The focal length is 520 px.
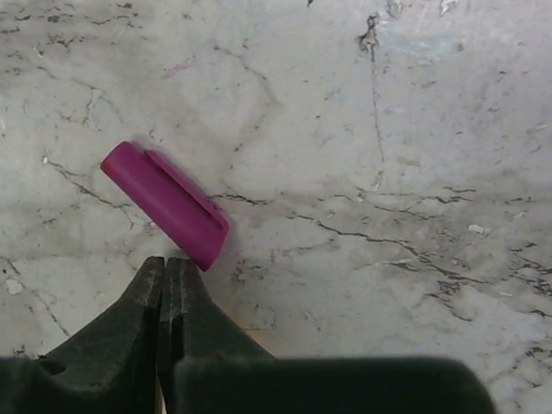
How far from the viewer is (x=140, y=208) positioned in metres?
0.149

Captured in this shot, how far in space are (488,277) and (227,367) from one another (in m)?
0.131

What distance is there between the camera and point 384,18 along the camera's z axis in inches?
5.20

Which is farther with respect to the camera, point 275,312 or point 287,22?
point 275,312

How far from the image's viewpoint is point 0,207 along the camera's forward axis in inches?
5.95

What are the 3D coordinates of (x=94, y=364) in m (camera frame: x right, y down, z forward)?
(-0.026, 0.023, 0.071)

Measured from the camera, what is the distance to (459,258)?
14.9 cm

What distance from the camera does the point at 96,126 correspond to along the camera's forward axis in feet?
0.468

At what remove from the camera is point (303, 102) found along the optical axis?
13.9 cm

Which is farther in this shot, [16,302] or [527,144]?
[16,302]

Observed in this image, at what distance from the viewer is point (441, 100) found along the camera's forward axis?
13.7 centimetres

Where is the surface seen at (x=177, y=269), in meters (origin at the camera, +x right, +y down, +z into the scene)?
(-0.025, 0.016, 0.128)

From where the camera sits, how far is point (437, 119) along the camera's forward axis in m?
0.139

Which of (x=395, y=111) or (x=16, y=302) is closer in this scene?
(x=395, y=111)

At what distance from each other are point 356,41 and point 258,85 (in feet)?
0.087

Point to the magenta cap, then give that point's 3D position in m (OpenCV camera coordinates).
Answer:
(167, 205), at (-0.030, 0.000, 0.141)

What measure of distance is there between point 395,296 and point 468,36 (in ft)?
0.233

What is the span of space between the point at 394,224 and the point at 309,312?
0.035m
